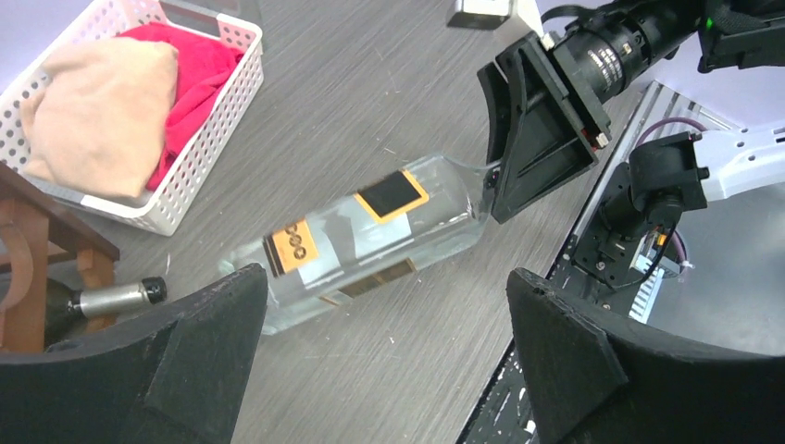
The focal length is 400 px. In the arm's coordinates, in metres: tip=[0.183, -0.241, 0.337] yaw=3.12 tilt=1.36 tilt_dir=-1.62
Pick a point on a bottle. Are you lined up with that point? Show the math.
Bottle: at (410, 221)
Where the gripper would land if it went straight down: (354, 377)
Error right in the picture ≈ 0.028 m
Error up in the picture ≈ 0.081 m
Picture right, in the arm's axes = (cos(yaw), sin(yaw)) = (cos(3.12), sin(3.12)) = (-1.000, 0.022)
Picture up, in the arm's axes = (-sin(yaw), cos(yaw)) = (-0.022, -1.000)
Move = error right × picture right + error up × picture up = 0.028 × (-1.000, 0.022) + 0.081 × (-0.022, -1.000) = (-0.030, -0.080) m
Target = tip + move = (0.183, -0.241) + (-0.030, -0.080) = (0.153, -0.321) m
Length of the move = √((-0.030)² + (-0.080)²) = 0.085 m
Lined up (within 0.02 m)? 0.085 ≥ 0.02, so no
